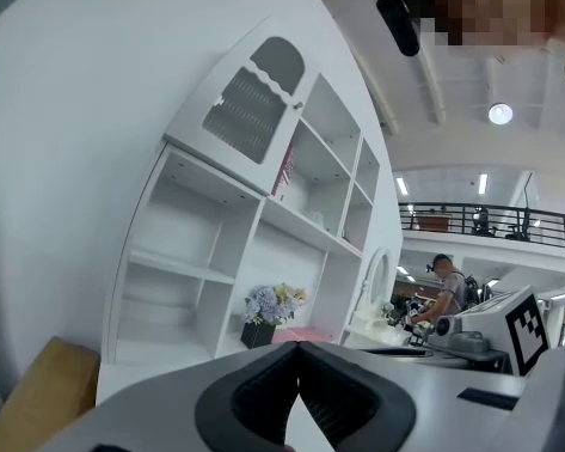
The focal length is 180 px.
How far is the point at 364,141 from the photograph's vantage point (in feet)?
3.003

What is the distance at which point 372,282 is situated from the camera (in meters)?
1.502

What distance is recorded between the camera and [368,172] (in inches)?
41.71

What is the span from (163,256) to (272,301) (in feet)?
1.120

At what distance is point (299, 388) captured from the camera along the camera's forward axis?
0.081 meters

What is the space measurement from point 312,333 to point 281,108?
39.90 inches

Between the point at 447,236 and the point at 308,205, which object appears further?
the point at 447,236

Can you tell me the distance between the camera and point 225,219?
25.13 inches

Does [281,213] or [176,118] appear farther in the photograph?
[281,213]

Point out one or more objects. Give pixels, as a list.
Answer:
- person (449, 291)

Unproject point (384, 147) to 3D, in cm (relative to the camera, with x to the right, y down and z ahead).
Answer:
(106.0, -86.9, 172.5)

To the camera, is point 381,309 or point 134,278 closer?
point 134,278

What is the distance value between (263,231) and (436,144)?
571.4 cm

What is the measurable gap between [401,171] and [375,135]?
4011 millimetres

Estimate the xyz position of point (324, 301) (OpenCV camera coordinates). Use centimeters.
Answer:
(24.1, 43.7, 96.1)

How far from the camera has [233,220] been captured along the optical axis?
57.8 centimetres

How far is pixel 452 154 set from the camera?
349.6 cm

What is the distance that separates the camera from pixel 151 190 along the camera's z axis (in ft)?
1.088
